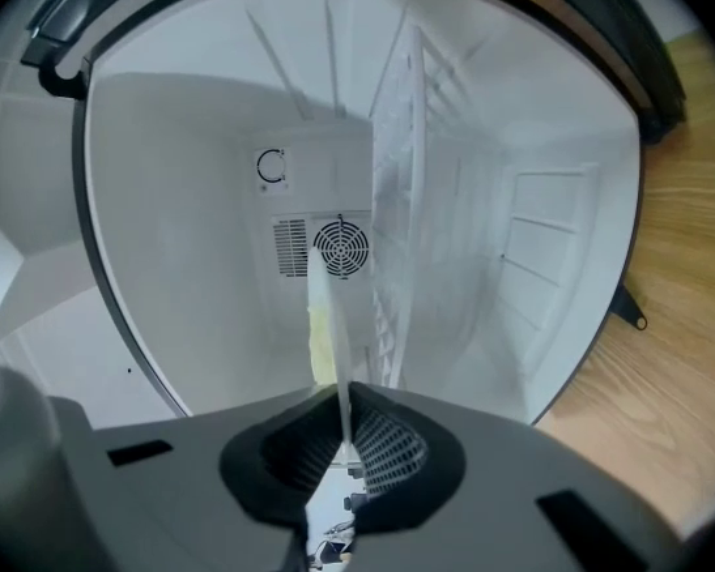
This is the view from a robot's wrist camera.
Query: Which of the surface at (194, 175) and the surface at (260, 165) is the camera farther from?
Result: The surface at (260, 165)
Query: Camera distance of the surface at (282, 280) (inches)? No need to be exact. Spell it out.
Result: Twelve inches
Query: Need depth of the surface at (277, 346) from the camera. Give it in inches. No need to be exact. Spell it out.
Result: Twelve inches
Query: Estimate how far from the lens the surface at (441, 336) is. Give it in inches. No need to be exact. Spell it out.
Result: Fourteen inches
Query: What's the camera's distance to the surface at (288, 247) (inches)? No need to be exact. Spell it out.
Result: Eleven inches
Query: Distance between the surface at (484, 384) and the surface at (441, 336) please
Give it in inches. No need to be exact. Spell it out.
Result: Five inches
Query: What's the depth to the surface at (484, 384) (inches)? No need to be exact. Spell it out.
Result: Ten inches
